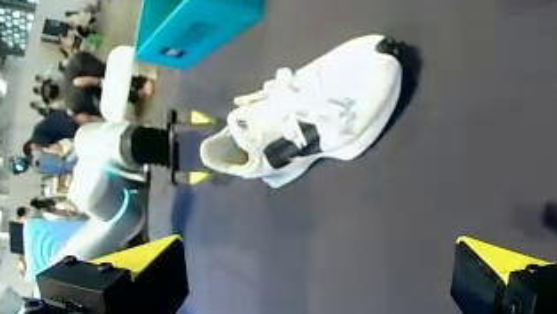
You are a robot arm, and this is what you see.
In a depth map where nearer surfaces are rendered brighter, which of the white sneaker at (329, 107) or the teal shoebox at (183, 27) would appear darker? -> the teal shoebox
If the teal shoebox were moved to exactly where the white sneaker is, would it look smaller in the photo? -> no
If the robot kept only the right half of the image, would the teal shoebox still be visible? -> no
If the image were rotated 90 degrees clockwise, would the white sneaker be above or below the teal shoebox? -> below
